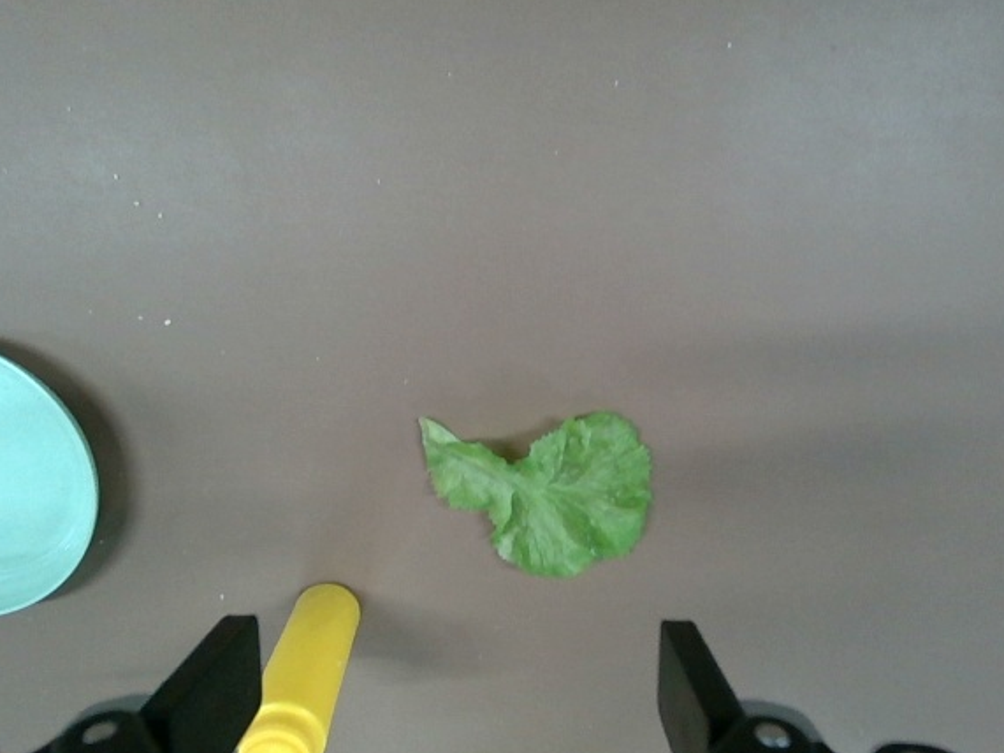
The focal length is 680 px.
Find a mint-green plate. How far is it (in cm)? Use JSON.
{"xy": [20, 472], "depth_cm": 46.6}
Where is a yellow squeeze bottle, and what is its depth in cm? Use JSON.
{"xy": [285, 738], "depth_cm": 35.4}
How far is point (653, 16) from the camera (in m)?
0.41
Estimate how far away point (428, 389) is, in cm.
46.3
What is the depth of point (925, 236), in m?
0.45
